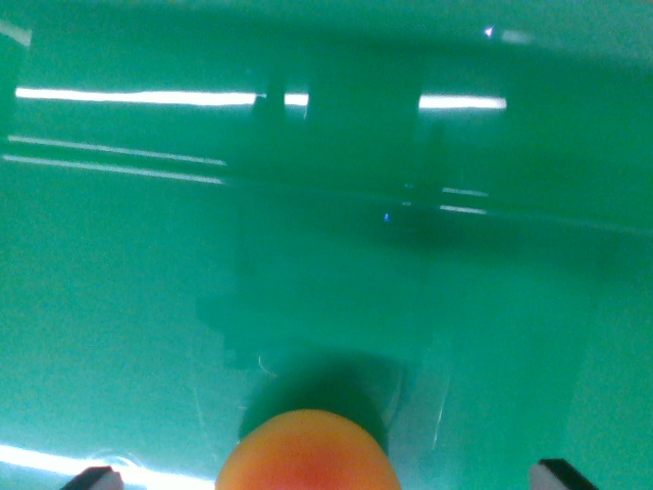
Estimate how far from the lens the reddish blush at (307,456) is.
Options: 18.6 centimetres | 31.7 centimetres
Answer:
18.6 centimetres
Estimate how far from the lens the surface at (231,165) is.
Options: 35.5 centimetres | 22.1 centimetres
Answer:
22.1 centimetres
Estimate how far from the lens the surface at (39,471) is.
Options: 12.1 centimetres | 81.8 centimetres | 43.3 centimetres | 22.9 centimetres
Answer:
22.9 centimetres
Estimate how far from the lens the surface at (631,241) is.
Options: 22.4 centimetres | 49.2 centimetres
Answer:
22.4 centimetres
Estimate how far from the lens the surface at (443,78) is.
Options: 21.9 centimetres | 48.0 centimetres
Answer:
21.9 centimetres
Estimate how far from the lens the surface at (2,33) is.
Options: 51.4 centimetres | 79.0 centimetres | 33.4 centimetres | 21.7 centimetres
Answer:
21.7 centimetres
